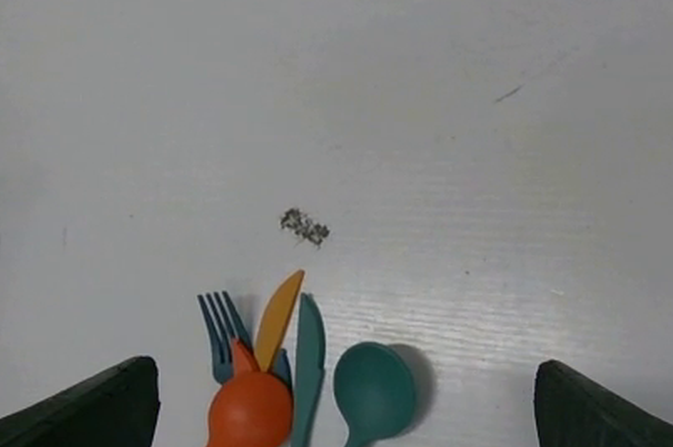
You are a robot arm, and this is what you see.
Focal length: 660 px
how far from the teal spoon near <374, 386> are the gripper tips right now
[inches] A rough figure will do. Digits only.
6
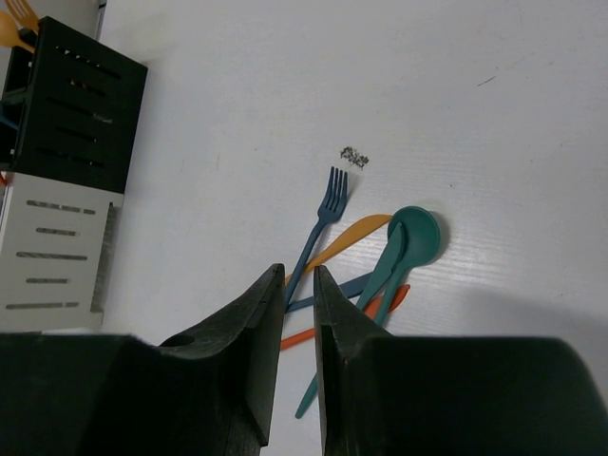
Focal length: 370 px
how far from the teal spoon near <393, 251> are the gripper tips right now
[inches] A rough figure will do. Digits only.
6
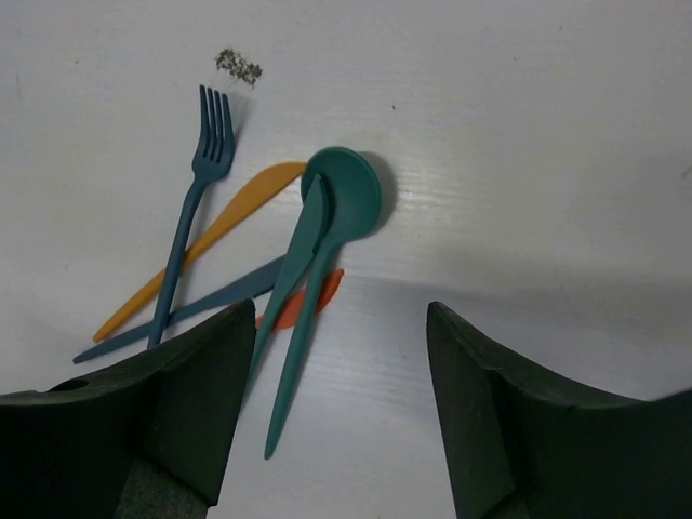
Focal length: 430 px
how far from the dark blue fork are the gripper tips right now
[inches] A rough figure will do. Digits only.
5
